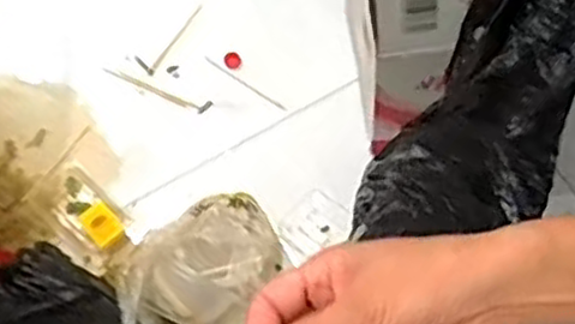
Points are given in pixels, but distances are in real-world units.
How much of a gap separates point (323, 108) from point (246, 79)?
170 mm

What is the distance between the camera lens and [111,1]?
1.858 m

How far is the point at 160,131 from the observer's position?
1735 mm

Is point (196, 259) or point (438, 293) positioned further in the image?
point (196, 259)

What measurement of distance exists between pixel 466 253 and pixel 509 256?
21 millimetres

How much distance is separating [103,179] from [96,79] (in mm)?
210

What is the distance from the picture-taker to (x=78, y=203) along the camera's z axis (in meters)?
1.630

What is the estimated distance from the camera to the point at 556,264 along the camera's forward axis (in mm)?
385

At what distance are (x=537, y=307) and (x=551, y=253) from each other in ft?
0.087

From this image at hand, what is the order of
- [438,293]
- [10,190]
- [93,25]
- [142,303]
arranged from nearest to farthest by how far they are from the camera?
[438,293] → [142,303] → [10,190] → [93,25]

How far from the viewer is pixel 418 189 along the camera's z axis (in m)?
0.786

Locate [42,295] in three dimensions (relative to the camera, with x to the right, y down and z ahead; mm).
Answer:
(-416, 228, 1465)

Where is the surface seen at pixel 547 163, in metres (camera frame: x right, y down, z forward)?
(0.335, 0.002, 1.059)

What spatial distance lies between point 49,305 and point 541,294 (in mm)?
1203

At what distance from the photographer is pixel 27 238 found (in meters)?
1.616

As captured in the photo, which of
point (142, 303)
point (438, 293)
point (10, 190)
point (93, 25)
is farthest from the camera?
point (93, 25)

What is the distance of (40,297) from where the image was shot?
1464 mm

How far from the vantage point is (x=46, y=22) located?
6.102ft

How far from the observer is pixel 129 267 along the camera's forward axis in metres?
1.529

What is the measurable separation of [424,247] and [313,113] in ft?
4.413

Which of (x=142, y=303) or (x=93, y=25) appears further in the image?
(x=93, y=25)

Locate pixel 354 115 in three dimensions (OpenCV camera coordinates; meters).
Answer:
(0.138, -0.094, 1.710)

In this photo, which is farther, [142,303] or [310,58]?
[310,58]
